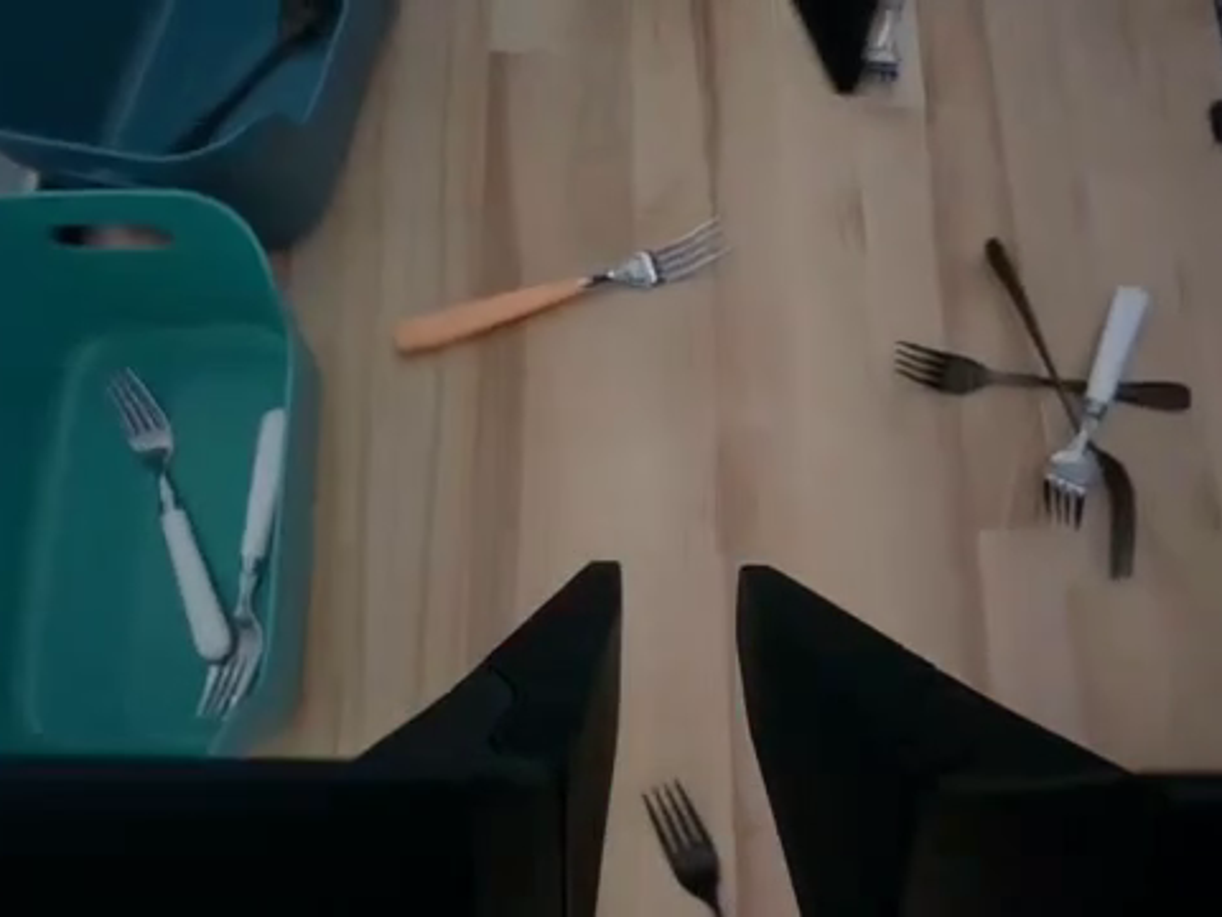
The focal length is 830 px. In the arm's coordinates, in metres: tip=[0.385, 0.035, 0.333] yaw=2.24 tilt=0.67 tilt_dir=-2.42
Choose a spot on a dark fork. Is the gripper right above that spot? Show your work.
Dark fork: pixel (683, 836)
Where the gripper would land: (667, 705)
Gap right in the image ≈ 0.007 m
Gap up in the image ≈ -0.064 m
Image right, in the arm's axes = (cos(yaw), sin(yaw)) = (cos(2.24), sin(2.24)) = (-0.620, 0.784)
Image up, in the arm's axes = (-sin(yaw), cos(yaw)) = (-0.784, -0.620)
Move = gap right × image right + gap up × image up = 0.007 × (-0.620, 0.784) + (-0.064) × (-0.784, -0.620) = (0.046, 0.045) m
New position = tip + move = (0.385, 0.035) + (0.046, 0.045) = (0.431, 0.080) m
Distance to move = √(0.046² + 0.045²) = 0.064 m
Lined up (within 0.02 m)? 0.064 ≥ 0.02, so no
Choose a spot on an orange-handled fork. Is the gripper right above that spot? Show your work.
Orange-handled fork: pixel (655, 266)
Where the gripper would land: (667, 705)
Gap right in the image ≈ -0.002 m
Gap up in the image ≈ 0.252 m
Image right, in the arm's axes = (cos(yaw), sin(yaw)) = (cos(2.24), sin(2.24)) = (-0.620, 0.784)
Image up, in the arm's axes = (-sin(yaw), cos(yaw)) = (-0.784, -0.620)
Move = gap right × image right + gap up × image up = -0.002 × (-0.620, 0.784) + 0.252 × (-0.784, -0.620) = (-0.196, -0.158) m
New position = tip + move = (0.385, 0.035) + (-0.196, -0.158) = (0.189, -0.123) m
Distance to move = √((-0.196)² + (-0.158)²) = 0.252 m
Lined up (within 0.02 m)? 0.252 ≥ 0.02, so no
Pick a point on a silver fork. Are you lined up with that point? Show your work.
Silver fork: pixel (1075, 462)
Where the gripper would land: (667, 705)
Gap right in the image ≈ 0.233 m
Gap up in the image ≈ 0.130 m
Image right, in the arm's axes = (cos(yaw), sin(yaw)) = (cos(2.24), sin(2.24)) = (-0.620, 0.784)
Image up, in the arm's axes = (-sin(yaw), cos(yaw)) = (-0.784, -0.620)
Move = gap right × image right + gap up × image up = 0.233 × (-0.620, 0.784) + 0.130 × (-0.784, -0.620) = (-0.246, 0.102) m
New position = tip + move = (0.385, 0.035) + (-0.246, 0.102) = (0.139, 0.137) m
Distance to move = √((-0.246)² + 0.102²) = 0.266 m
Lined up (within 0.02 m)? 0.266 ≥ 0.02, so no
